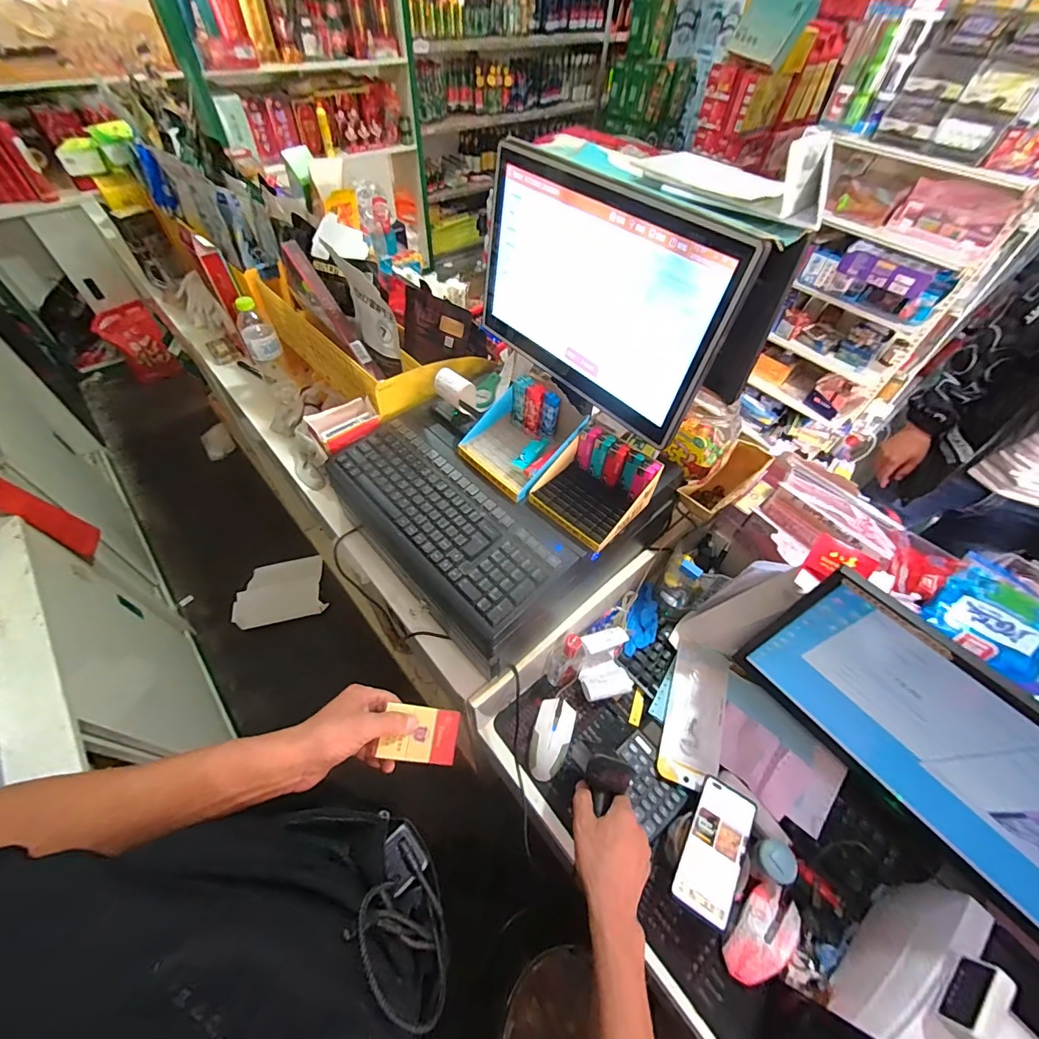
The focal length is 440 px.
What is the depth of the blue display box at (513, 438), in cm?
64.5
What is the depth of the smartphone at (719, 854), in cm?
58.7
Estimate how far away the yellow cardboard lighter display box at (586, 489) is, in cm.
59.6
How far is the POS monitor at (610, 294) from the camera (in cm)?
56.0
